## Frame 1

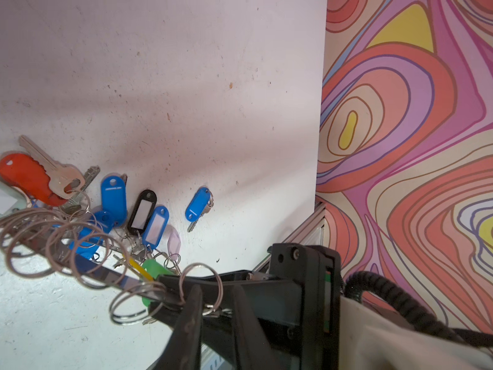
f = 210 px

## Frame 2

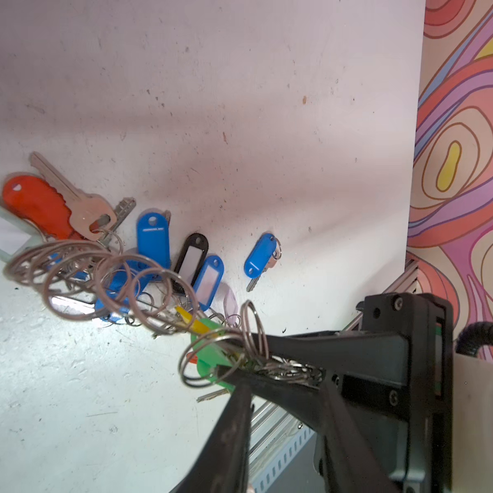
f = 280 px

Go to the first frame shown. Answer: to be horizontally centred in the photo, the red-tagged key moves right.
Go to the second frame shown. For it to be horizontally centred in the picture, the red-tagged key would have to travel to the right.
